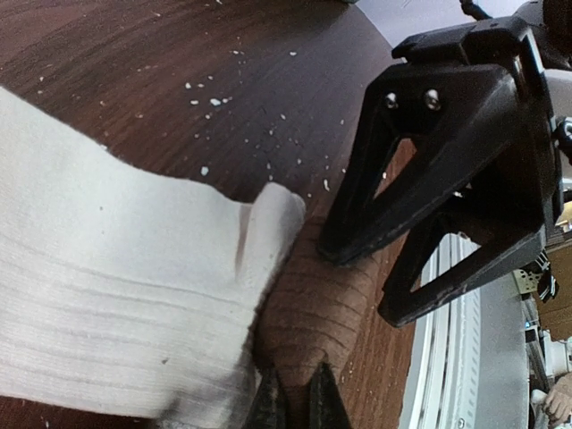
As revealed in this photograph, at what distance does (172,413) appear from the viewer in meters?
0.07

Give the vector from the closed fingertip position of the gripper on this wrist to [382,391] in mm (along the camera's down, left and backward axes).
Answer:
(40, -47, -49)

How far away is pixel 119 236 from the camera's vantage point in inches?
3.09

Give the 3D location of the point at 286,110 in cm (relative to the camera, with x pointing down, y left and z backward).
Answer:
(-6.5, 0.4, -16.6)

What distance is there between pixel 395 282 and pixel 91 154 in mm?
122

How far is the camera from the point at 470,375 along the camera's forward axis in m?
0.22

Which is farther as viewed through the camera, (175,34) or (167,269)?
(175,34)

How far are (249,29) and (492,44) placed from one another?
0.15m

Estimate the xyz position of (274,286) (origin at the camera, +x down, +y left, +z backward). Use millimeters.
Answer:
(22, 7, -102)

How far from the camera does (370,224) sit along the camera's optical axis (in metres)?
0.09

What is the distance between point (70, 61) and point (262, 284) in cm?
11.7

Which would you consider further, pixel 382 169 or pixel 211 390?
pixel 382 169

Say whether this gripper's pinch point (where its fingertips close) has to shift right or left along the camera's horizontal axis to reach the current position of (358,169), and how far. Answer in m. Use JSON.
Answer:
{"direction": "right", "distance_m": 0.022}

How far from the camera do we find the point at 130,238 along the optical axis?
81mm

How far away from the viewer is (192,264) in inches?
3.52

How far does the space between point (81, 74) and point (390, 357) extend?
0.21 m

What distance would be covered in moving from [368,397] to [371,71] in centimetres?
31.4

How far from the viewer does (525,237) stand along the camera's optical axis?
9.8cm

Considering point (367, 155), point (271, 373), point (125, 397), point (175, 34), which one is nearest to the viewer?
point (125, 397)

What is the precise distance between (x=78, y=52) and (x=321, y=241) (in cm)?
12.5

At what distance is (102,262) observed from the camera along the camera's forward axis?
7.3 cm

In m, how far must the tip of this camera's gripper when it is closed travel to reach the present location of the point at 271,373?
0.02

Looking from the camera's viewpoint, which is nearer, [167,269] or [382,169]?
[167,269]

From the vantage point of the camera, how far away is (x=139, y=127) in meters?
0.10

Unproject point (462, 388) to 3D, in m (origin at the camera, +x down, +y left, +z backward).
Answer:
(0.142, -0.144, -0.203)

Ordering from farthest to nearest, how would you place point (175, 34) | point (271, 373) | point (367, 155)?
point (175, 34)
point (367, 155)
point (271, 373)

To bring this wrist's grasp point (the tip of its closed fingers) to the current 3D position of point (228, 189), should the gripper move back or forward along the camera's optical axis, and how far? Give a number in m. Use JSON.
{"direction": "forward", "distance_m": 0.027}
